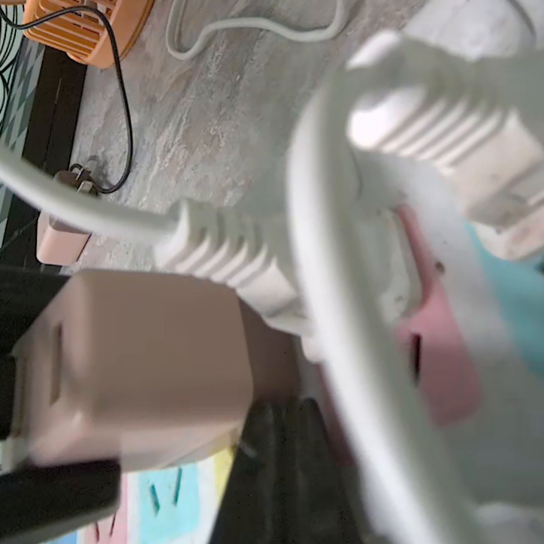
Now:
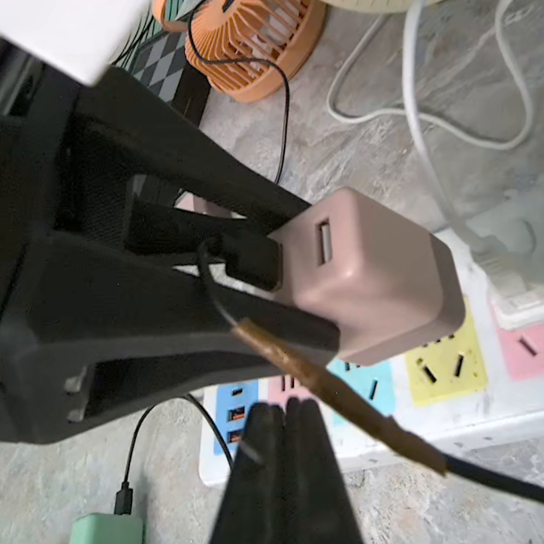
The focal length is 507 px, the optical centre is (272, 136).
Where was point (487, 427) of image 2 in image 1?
hidden
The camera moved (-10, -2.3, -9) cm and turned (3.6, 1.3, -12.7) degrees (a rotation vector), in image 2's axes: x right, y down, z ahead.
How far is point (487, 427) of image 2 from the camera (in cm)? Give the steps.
Match in image 1: hidden, so can't triangulate
Depth ≈ 19.3 cm
